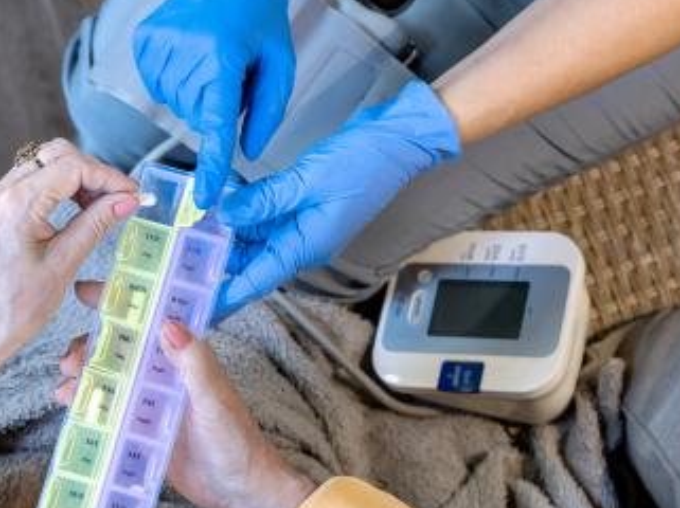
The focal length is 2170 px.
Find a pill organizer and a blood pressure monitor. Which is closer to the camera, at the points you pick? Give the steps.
Pill organizer: pixel (134, 369), depth: about 121.5 cm
Blood pressure monitor: pixel (488, 324), depth: about 140.0 cm
Comparison: 121.5 < 140.0
Closer: pill organizer
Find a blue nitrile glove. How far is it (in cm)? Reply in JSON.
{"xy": [223, 53], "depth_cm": 127.6}
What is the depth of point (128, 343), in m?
1.223
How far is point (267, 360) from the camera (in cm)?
136.3
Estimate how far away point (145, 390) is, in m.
1.222
